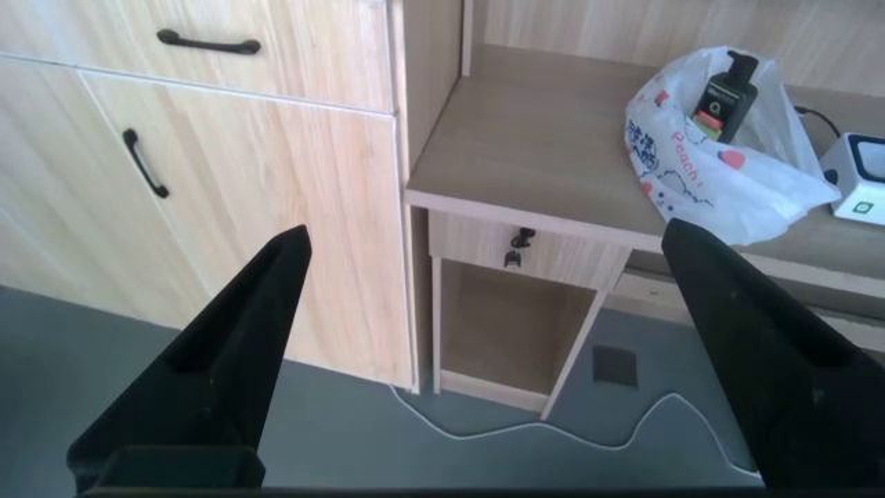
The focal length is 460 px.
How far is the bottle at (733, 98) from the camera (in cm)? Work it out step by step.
Real size ~ 5.8 cm
Opposite edges: (708, 84), (749, 107)
Apparent size = sqrt((749 - 708)**2 + (107 - 84)**2) = 47 px
Distance = focal length * real size / apparent size = 460 * 5.8 / 47 = 56.8 cm
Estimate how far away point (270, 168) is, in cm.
59.0
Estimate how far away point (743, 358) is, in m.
0.094
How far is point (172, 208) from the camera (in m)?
0.699
